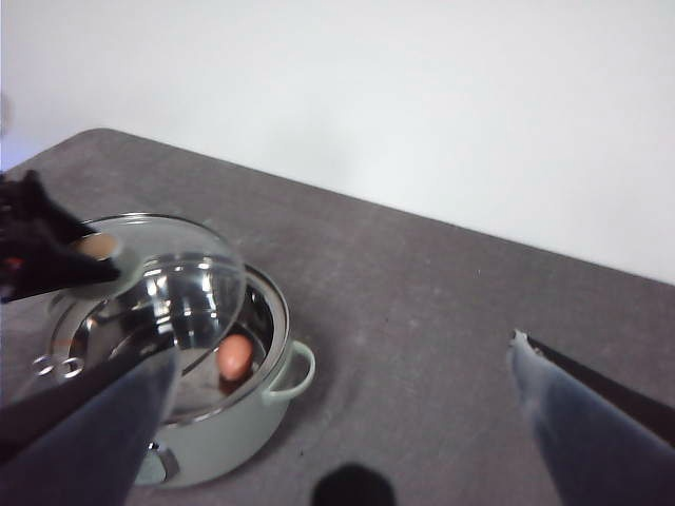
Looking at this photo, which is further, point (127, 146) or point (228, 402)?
point (127, 146)

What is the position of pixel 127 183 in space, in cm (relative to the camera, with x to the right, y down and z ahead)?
(-41.2, -12.8, 90.1)

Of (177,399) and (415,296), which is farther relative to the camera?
(415,296)

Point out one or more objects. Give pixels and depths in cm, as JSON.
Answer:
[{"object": "reddish-brown egg", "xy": [234, 357], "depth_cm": 53.4}, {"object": "raised lid", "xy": [158, 284], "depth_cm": 55.8}, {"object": "pot", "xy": [228, 452], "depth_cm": 46.5}]

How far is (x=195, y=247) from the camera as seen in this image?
0.557 meters

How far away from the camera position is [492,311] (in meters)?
0.728

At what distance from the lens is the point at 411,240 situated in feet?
2.758

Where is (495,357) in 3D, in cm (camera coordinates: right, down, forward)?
(20.8, 14.8, 66.4)

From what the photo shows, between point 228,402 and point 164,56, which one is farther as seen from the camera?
point 164,56

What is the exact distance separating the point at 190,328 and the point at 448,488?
0.352 metres

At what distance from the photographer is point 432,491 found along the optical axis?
1.703 ft

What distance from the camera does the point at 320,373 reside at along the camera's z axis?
0.621m

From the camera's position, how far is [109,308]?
0.536 metres

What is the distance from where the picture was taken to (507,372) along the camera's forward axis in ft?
2.121

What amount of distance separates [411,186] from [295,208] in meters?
0.219

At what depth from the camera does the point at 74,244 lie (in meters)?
0.422

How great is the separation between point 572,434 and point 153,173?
957mm

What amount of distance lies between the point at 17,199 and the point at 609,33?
2.276 feet
